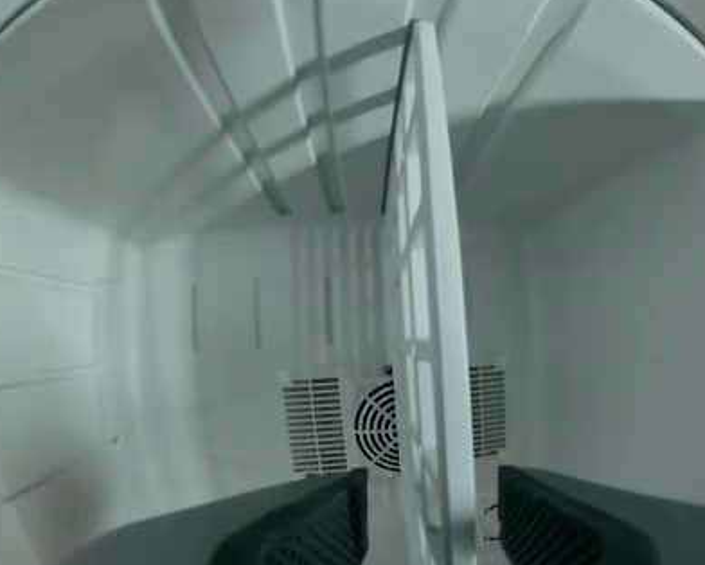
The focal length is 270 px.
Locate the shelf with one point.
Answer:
[430,324]

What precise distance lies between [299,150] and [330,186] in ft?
0.13

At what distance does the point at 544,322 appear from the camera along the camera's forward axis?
0.19m

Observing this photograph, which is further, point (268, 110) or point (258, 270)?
point (258, 270)

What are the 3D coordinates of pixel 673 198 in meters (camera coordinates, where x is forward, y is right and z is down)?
(0.081, 0.159, -0.056)

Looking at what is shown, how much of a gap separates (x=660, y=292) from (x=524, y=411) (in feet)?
0.53

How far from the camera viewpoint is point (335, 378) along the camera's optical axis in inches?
8.70

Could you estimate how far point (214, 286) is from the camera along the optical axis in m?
0.24

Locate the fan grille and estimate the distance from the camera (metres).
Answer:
[385, 412], 0.211 metres

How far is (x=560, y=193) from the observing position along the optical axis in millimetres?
154

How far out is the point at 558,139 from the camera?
111 mm

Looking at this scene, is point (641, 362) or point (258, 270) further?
point (258, 270)

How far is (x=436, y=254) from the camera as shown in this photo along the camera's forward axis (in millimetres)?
64

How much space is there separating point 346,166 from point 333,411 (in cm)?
18.3

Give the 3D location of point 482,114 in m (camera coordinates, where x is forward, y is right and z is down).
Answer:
(0.111, 0.054, -0.081)

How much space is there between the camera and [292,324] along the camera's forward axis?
0.23 meters

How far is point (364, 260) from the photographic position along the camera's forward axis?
0.769 feet

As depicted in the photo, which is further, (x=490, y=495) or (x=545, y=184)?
(x=490, y=495)

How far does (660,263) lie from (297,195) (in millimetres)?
232
